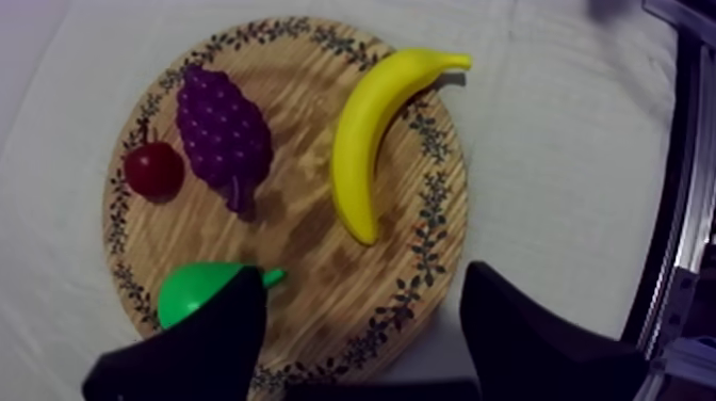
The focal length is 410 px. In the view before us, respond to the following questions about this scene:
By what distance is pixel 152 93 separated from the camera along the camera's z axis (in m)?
0.37

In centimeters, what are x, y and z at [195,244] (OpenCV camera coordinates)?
(-14.1, 3.6, 33.9)

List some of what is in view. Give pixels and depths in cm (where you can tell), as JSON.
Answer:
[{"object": "wooden board", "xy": [297, 235], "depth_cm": 32.7}, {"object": "pear", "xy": [192, 295]}, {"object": "banana", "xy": [368, 139], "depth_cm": 29.4}]

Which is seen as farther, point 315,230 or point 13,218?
point 13,218

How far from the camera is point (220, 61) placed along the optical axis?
0.36 m

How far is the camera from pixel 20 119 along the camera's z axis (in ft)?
1.37

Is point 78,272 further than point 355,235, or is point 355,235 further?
point 78,272

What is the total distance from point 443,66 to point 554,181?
12.4 centimetres

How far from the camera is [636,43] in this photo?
29.8 centimetres

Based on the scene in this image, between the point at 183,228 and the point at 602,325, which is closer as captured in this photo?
the point at 602,325

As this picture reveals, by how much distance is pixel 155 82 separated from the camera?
37.0cm

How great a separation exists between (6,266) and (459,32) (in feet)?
1.93

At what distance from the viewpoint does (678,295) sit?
10.18 inches

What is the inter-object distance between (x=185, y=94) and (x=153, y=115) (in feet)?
0.25

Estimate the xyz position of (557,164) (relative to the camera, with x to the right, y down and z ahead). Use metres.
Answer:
(0.157, -0.031, 0.296)

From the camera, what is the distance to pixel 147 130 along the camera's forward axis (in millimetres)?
361

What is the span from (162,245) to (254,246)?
3.61 inches

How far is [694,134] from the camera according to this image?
276 millimetres
